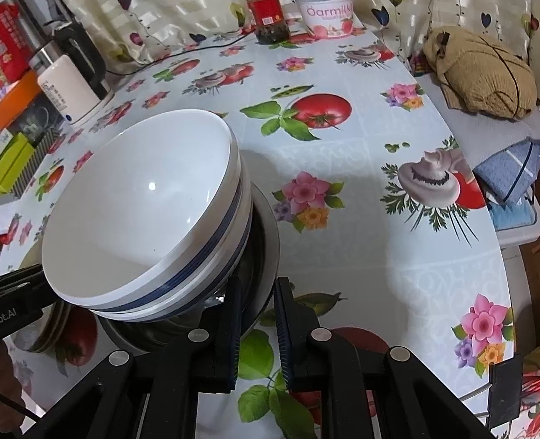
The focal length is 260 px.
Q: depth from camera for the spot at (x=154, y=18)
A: Approximately 419 mm.
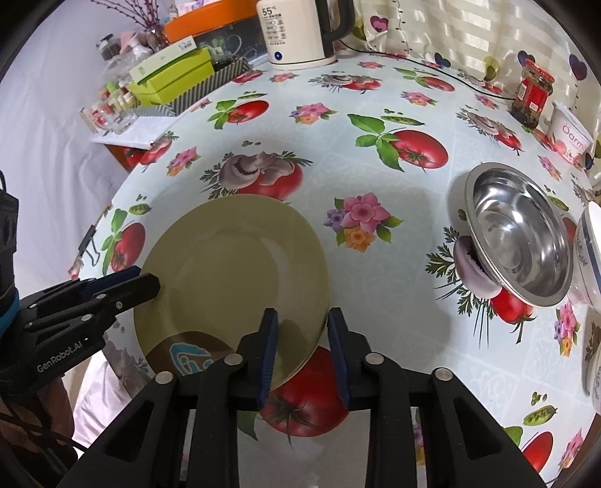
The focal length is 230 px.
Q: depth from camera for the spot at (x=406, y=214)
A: Approximately 174 mm.
